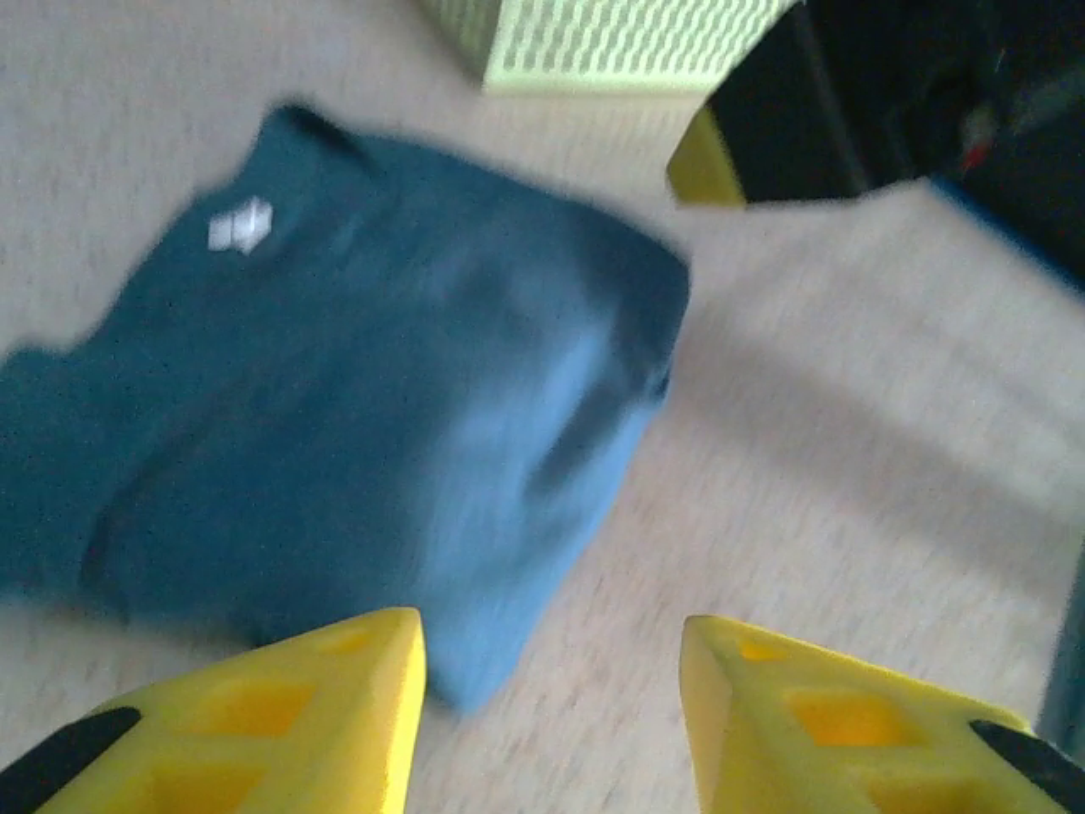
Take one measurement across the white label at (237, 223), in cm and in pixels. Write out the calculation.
Real size ~ 1.8 cm
Endpoints: (211, 220), (268, 228)
Size in the image = sqrt((268 - 211)**2 + (228 - 220)**2) = 58 px
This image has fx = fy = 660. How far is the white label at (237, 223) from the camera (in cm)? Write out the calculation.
Depth = focal length * real size / size in the image = 660 * 1.8 / 58 = 20.5 cm
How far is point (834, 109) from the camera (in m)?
0.185
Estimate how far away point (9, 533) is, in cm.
15.3
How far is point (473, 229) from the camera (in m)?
0.238
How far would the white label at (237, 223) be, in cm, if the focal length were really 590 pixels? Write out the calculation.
Depth = focal length * real size / size in the image = 590 * 1.8 / 58 = 18.3 cm
